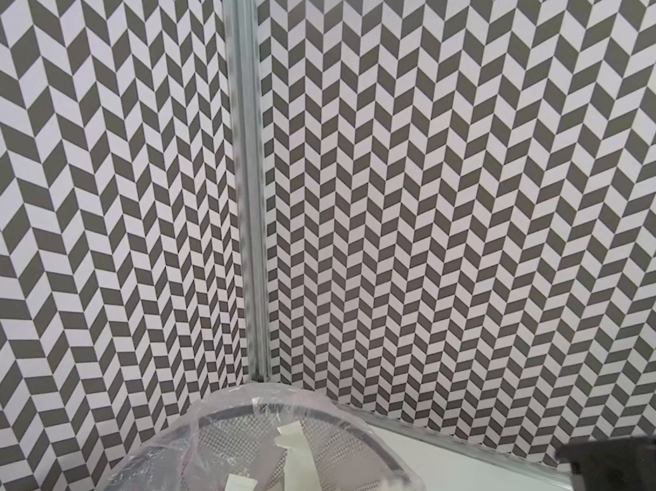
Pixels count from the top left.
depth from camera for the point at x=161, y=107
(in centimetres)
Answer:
~48 cm
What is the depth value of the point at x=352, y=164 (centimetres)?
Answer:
~61 cm
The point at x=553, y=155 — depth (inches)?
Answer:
~21 in
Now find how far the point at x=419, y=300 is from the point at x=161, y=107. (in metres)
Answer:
~0.43 m
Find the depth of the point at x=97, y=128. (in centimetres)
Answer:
~41 cm
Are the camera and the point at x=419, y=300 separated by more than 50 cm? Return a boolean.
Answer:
true
